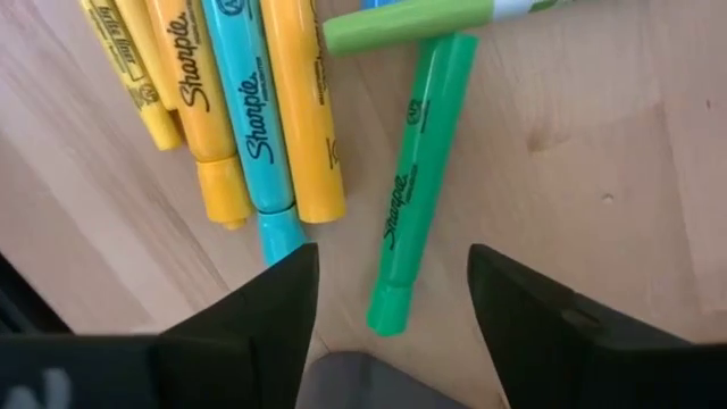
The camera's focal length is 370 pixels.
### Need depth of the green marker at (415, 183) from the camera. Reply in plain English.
Estimated at 12.9 centimeters.

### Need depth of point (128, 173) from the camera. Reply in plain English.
Estimated at 15.7 centimeters.

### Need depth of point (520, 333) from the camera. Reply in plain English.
Estimated at 7.8 centimeters.

